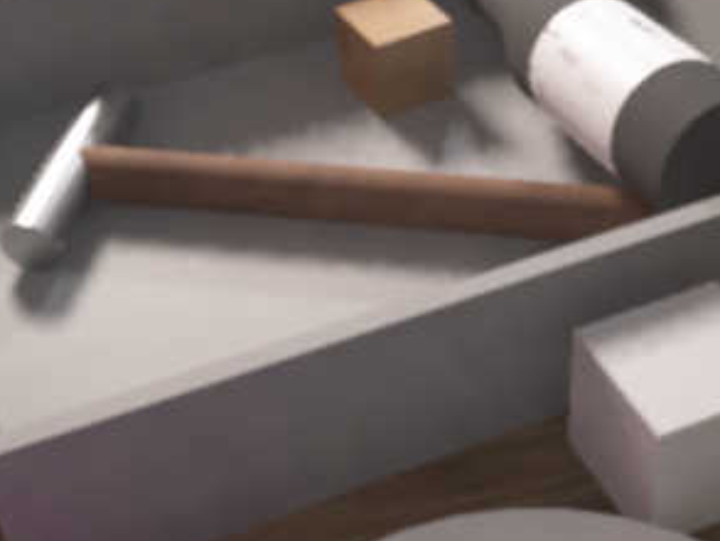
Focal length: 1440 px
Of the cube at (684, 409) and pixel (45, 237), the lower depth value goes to the cube at (684, 409).
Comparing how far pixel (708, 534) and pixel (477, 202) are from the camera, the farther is pixel (477, 202).
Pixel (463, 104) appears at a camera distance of 712 mm.
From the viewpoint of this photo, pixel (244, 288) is 617 mm away.
